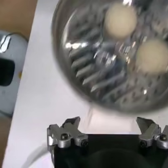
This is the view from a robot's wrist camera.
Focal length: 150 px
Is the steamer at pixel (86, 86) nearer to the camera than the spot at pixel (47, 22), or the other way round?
steamer at pixel (86, 86)
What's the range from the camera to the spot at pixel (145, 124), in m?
0.187
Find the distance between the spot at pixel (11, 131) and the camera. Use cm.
47.1
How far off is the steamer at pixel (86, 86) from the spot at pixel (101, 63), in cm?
6.3
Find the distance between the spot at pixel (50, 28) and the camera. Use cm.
52.2
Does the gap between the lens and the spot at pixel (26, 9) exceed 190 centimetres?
No.
